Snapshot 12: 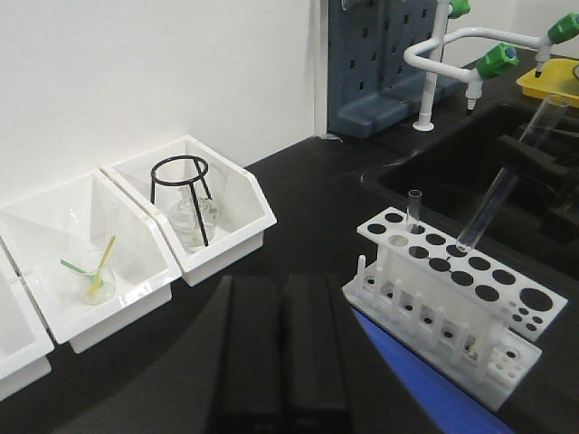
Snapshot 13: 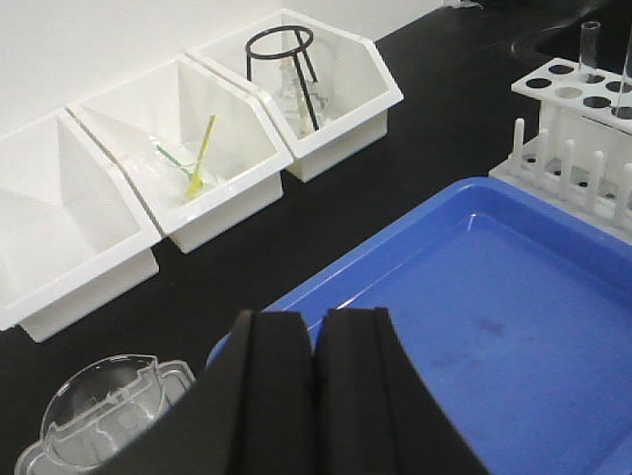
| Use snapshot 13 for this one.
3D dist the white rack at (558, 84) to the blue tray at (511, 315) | 9.1 inches |
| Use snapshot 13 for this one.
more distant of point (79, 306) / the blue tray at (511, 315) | point (79, 306) |
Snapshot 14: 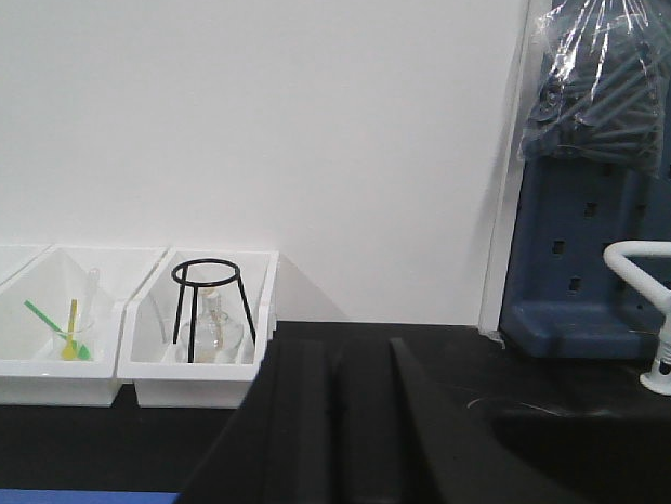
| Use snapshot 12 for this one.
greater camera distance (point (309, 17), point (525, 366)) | point (309, 17) |
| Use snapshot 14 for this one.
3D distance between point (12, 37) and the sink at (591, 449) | 34.2 inches |
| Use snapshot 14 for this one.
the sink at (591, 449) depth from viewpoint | 25.6 inches |
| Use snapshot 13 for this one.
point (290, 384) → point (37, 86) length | 25.5 inches |
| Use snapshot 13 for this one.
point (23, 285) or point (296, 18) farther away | point (296, 18) |
